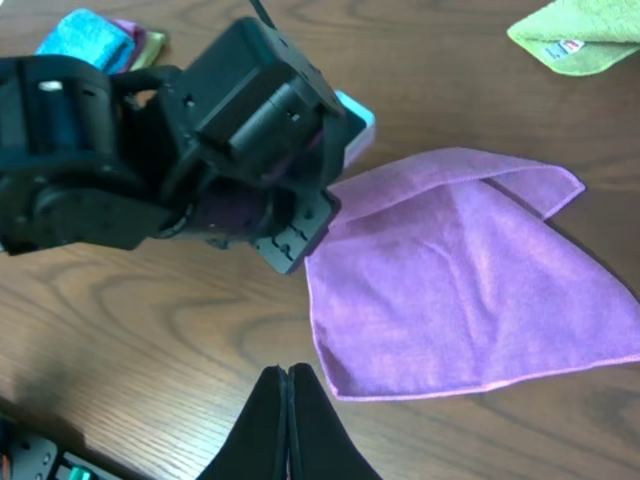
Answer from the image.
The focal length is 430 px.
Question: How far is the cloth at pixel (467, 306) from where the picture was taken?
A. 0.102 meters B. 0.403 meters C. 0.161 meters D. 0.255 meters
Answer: B

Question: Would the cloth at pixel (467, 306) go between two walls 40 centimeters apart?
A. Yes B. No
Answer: A

